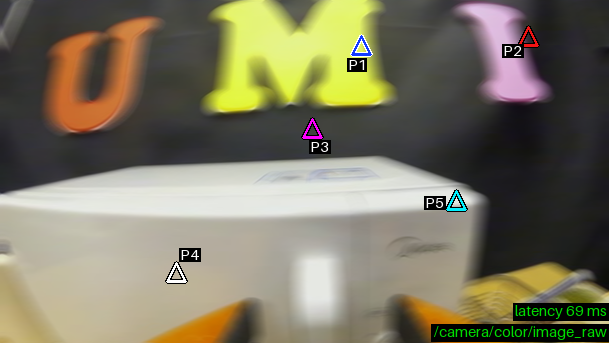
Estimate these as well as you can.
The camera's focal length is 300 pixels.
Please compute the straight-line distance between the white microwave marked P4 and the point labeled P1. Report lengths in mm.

547 millimetres

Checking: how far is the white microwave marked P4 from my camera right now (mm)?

154 millimetres

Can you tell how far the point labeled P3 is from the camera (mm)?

540 millimetres

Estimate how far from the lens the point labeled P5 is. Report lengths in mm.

142 millimetres

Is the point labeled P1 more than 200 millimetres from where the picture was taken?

yes

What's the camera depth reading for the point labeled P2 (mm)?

468 millimetres

